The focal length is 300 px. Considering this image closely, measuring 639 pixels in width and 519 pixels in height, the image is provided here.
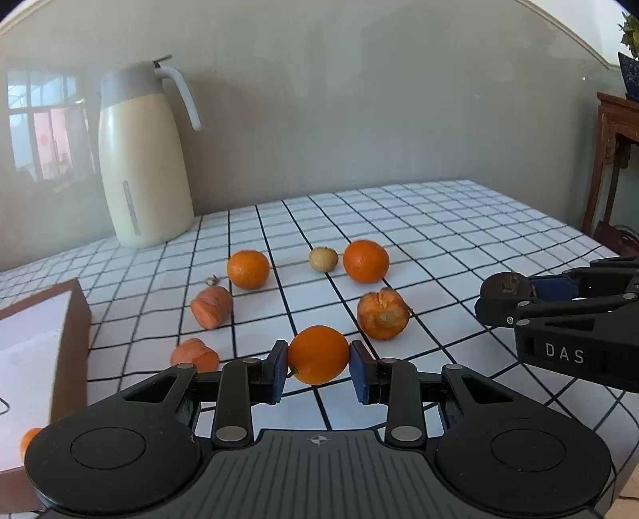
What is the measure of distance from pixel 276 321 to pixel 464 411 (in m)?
0.19

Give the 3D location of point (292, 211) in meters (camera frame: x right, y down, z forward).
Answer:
(-0.041, -0.101, 0.460)

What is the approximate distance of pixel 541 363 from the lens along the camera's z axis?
10.1 centimetres

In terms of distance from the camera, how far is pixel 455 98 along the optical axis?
513 millimetres

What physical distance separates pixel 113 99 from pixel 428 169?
1.950 feet

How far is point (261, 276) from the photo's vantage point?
0.888 feet

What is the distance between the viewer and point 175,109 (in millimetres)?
398

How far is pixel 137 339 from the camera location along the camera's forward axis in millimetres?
221

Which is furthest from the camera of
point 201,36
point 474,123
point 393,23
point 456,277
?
point 474,123

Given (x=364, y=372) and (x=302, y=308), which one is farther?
(x=302, y=308)

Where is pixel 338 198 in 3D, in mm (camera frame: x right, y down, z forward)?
(33, -134, 505)

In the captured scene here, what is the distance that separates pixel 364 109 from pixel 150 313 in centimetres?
48.4

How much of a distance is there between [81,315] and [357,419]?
25.6cm

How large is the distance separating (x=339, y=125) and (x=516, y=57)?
0.55 meters

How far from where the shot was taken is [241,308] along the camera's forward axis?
0.836 ft

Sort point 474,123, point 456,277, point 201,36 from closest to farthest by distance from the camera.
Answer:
point 456,277
point 201,36
point 474,123

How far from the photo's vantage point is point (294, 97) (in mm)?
447

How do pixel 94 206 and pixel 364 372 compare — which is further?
pixel 94 206

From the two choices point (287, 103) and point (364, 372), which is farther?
point (287, 103)

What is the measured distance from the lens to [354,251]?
262 mm

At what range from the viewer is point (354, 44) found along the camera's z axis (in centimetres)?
42.0

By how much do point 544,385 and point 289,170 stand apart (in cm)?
49.0

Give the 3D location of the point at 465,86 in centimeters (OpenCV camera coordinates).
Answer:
(32.3, -41.9, 50.2)
